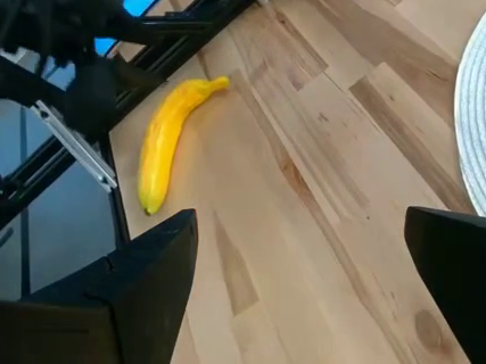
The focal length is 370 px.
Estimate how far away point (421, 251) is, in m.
0.098
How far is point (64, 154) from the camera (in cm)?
59.3
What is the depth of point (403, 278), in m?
0.287
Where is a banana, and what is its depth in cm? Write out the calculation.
Pixel: (191, 92)
Edges: (138, 193), (202, 79)
Apparent size = √((202 - 138)² + (193 - 79)²) = 131 px
Physical size ≈ 16.2 cm
Distance = focal length × physical size / apparent size = 370 × 16.2 / 131 = 45.8 cm
